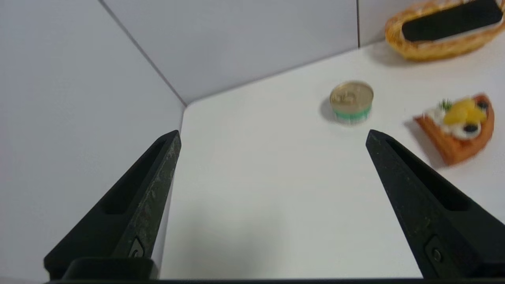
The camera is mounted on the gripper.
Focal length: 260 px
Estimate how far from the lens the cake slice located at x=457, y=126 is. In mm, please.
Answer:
Maybe 308 mm.
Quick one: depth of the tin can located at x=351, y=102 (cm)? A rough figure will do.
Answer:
That's 40 cm.
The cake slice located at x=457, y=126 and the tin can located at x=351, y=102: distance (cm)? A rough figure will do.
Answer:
Roughly 14 cm in a straight line.
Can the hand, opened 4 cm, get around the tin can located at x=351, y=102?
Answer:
no
